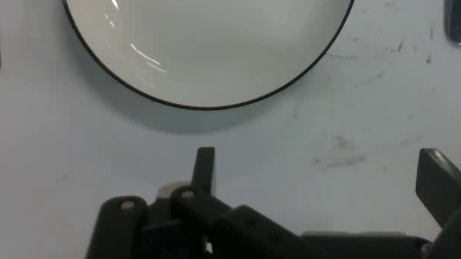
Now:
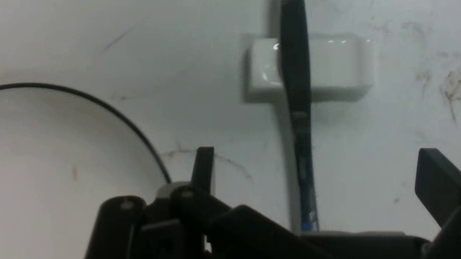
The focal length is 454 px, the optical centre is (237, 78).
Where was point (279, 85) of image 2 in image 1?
out of view
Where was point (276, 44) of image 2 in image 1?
out of view
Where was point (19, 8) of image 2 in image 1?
out of view
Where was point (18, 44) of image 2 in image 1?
out of view
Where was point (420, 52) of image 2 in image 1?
out of view
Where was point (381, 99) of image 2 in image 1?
out of view
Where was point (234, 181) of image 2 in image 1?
out of view
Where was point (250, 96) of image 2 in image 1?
out of view
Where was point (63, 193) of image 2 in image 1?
out of view
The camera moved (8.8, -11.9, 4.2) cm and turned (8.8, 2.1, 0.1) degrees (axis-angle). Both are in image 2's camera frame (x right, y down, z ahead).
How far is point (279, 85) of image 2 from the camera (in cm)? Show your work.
Same point in image 1: out of view, so can't triangulate
Depth by eye ≈ 26.5 cm
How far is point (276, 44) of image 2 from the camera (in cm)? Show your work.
Same point in image 1: out of view, so can't triangulate
Depth by eye ≈ 27.0 cm
